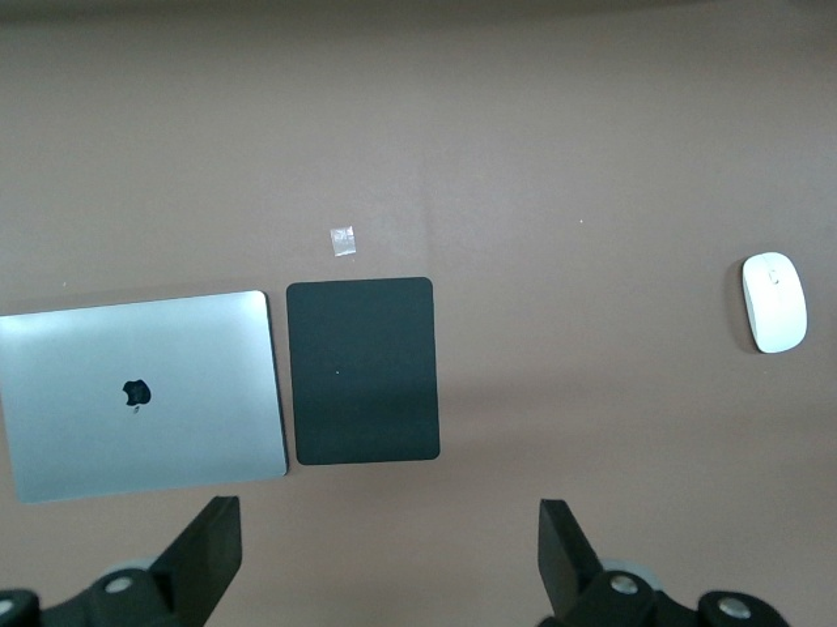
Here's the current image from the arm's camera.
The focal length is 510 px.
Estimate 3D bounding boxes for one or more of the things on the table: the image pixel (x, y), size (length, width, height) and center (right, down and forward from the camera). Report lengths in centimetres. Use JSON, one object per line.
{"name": "white computer mouse", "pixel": [776, 306], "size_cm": [11.1, 6.6, 1.8], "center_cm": [39.4, -1.2, 55.9]}

